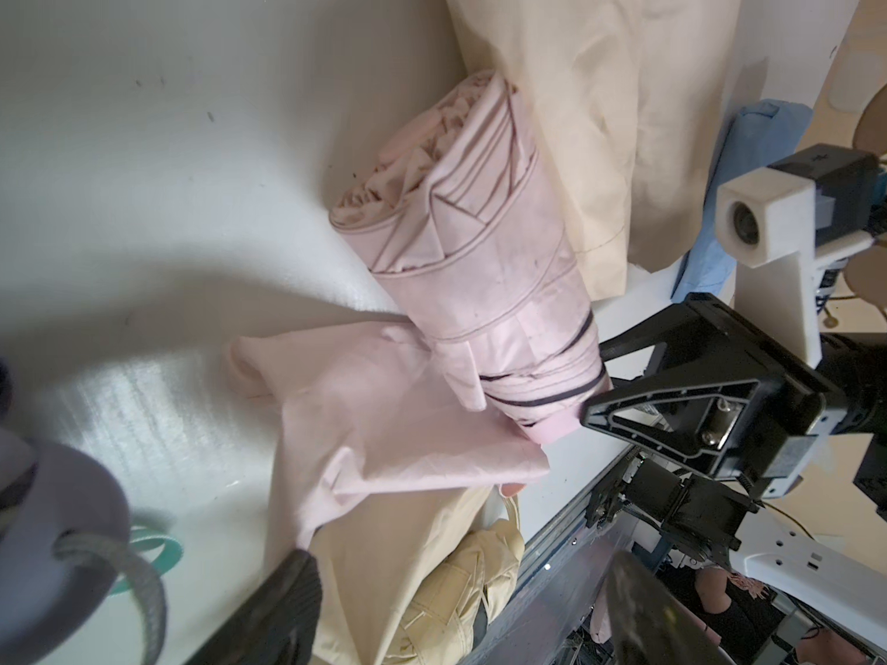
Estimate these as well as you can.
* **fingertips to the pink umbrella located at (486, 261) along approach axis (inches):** 2
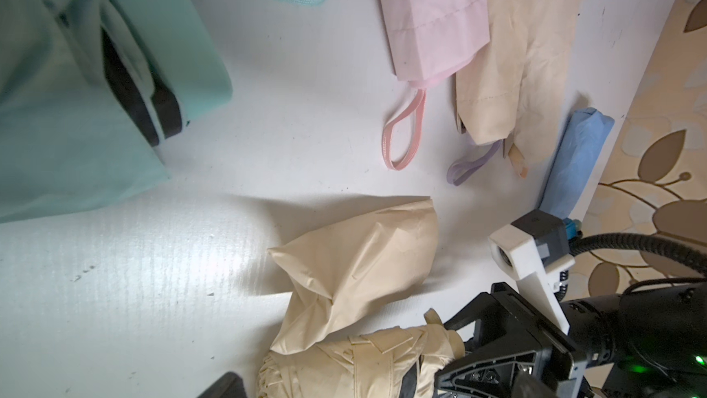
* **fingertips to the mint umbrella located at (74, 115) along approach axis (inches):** 1
